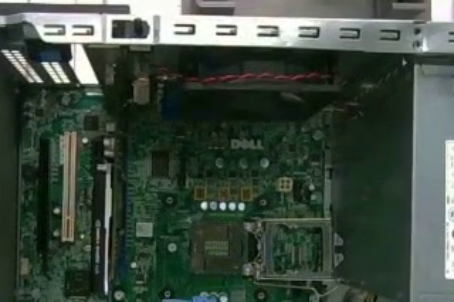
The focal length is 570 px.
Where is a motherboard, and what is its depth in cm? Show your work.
Location: (152, 203)
Endpoints: (19, 236), (331, 241)
Size in pixels = sqrt((331 - 19)^2 + (241 - 236)^2) = 312 px
Actual size ≈ 24.6 cm
Depth = focal length * actual size / size in pixels = 570 * 24.6 / 312 = 44.9 cm
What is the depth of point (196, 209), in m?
0.452
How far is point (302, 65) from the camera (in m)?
0.311
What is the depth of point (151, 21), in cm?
29.8
